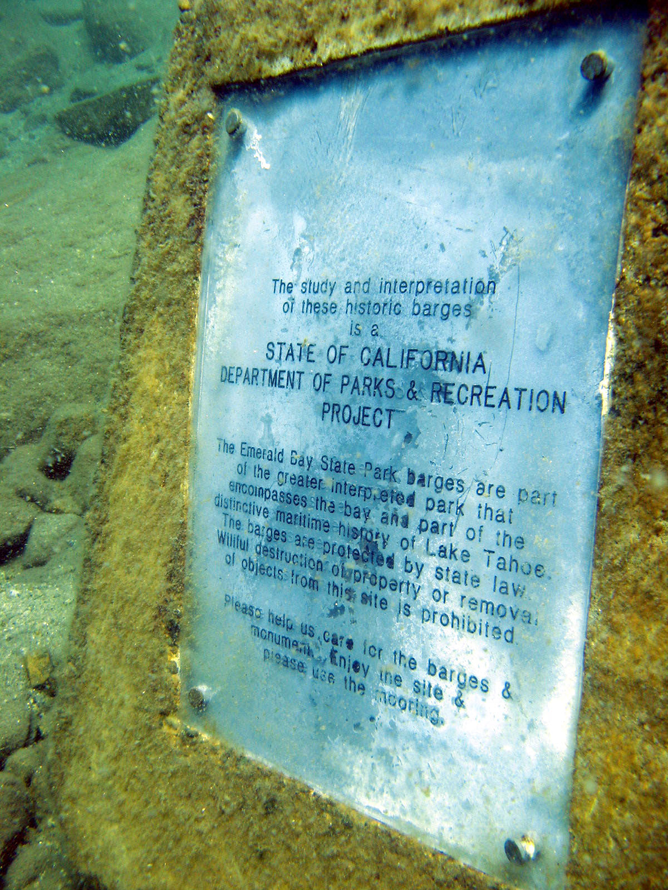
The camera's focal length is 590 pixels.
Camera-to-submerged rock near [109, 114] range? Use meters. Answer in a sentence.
The depth is 2.04 m.

